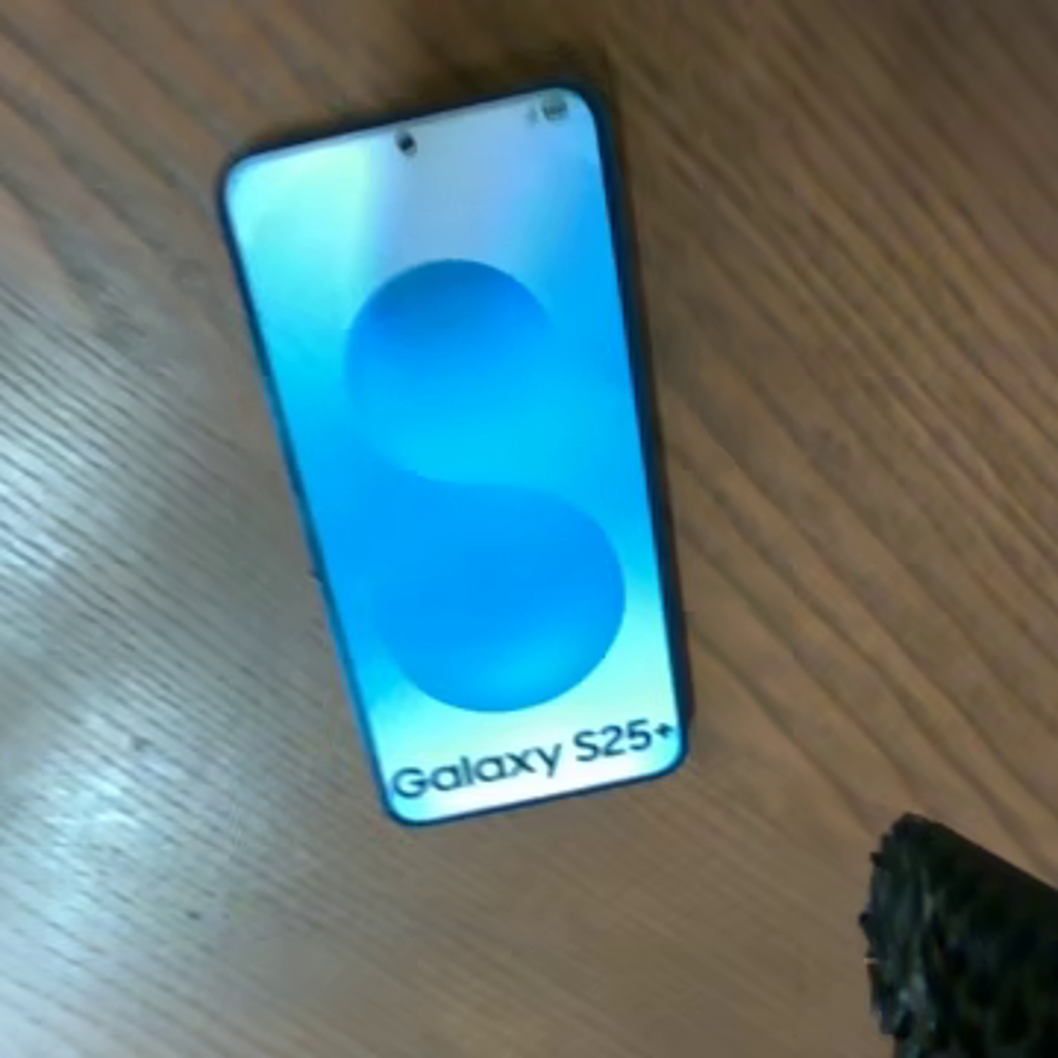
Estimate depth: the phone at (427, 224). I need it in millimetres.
186 millimetres.
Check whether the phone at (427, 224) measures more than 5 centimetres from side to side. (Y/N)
Y.
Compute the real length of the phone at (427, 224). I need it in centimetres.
16 centimetres.
